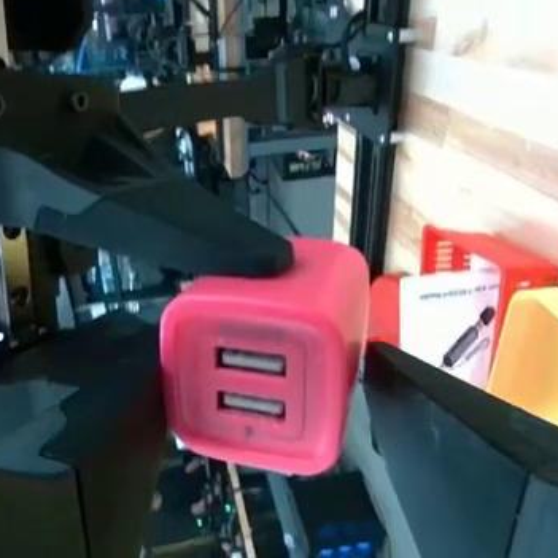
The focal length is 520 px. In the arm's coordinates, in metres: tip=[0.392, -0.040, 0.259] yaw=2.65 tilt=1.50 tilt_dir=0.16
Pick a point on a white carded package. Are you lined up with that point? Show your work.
White carded package: pixel (447, 321)
Spot straight below the gripper: (270, 366)
Gap right in the picture ~ -0.129 m (as if seen from straight overhead; perspective puts the point's pixel right of the landing spot)
Gap up in the picture ~ -0.255 m (as if seen from straight overhead; perspective puts the point's pixel above the landing spot)
Picture right, in the arm's axes = (cos(yaw), sin(yaw)) = (cos(2.65), sin(2.65)) = (-0.882, 0.472)
Picture up, in the arm's axes = (-sin(yaw), cos(yaw)) = (-0.472, -0.882)
Move = gap right * picture right + gap up * picture up = -0.129 * (-0.882, 0.472) + (-0.255) * (-0.472, -0.882) = (0.234, 0.164) m
Goal = tip + move = (0.392, -0.040) + (0.234, 0.164) = (0.626, 0.124) m
Length of the move = sqrt(0.234**2 + 0.164**2) = 0.286 m
Lined up (within 0.02 m)? 0.286 >= 0.02, so no
